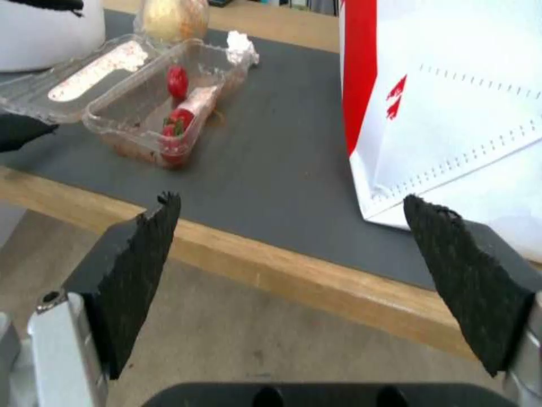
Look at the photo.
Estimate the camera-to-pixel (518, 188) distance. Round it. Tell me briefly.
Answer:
18 cm from the camera.
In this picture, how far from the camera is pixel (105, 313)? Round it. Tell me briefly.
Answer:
Pixel (105, 313) sits about 7 cm away.
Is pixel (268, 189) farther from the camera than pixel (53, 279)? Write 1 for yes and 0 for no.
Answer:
0
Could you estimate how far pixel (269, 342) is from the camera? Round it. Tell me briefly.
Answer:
It's 89 cm away.
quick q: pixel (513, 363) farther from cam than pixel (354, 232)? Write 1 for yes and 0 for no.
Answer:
0
